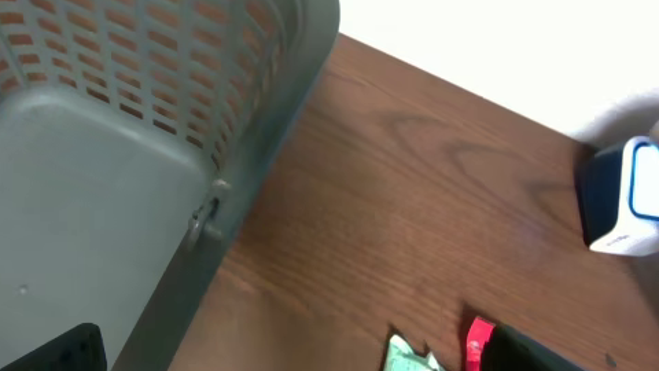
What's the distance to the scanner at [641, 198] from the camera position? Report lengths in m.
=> About 0.518 meters.
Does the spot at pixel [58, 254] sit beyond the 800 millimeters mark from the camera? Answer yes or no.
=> No.
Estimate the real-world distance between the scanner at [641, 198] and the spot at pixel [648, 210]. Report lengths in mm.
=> About 15 millimeters.
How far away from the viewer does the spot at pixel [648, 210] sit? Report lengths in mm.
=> About 518 millimeters.
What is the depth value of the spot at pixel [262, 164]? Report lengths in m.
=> About 0.187 meters.
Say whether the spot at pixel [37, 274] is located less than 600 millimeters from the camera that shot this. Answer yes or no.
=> Yes.
